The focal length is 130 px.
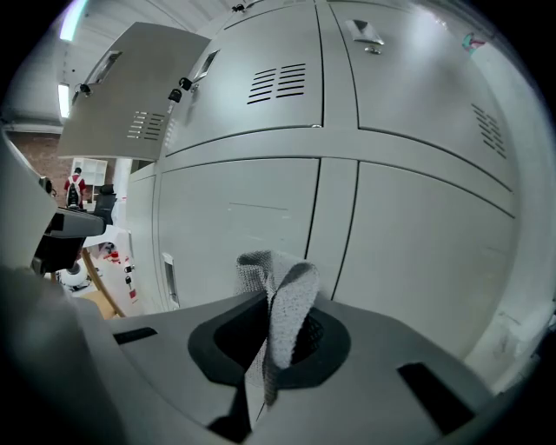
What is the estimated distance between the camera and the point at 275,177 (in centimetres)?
11.5

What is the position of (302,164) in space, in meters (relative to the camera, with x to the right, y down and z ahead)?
(0.021, -0.051, 0.107)

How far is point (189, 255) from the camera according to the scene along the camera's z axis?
163 mm

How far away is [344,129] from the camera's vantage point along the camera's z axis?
0.09 meters

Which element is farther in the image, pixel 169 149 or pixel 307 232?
pixel 169 149

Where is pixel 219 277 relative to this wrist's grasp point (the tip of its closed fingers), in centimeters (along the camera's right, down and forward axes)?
(-6.5, 1.3, 4.0)

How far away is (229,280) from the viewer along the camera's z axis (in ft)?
0.46

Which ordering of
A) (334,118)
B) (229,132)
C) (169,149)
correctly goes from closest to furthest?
(334,118)
(229,132)
(169,149)

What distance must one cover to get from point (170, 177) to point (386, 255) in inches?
11.60

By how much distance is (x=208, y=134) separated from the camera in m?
0.14

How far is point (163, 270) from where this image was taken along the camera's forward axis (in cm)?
19.9

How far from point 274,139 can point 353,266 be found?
0.14 meters

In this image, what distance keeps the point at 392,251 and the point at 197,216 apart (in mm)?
209

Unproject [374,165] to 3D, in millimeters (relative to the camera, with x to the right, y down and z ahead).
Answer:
(79, -47, 88)

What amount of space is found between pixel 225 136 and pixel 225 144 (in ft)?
0.04

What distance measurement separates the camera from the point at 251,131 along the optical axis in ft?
0.40

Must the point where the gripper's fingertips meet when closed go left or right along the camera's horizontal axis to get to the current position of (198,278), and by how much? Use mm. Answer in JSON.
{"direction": "left", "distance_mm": 105}

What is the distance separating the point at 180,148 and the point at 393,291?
0.32 metres

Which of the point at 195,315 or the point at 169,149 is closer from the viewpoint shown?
the point at 195,315

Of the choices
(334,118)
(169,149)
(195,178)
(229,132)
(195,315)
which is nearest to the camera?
(195,315)

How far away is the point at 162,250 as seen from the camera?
193 millimetres

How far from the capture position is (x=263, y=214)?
0.399ft

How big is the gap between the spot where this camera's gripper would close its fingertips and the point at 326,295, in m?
0.05

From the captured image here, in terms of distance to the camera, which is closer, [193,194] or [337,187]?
[337,187]

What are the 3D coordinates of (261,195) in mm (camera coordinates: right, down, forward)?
(-16, -26, 121)

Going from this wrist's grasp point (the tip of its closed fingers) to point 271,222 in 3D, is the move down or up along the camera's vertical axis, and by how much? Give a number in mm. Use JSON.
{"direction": "up", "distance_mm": 54}

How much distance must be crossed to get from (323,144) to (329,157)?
1.3 centimetres
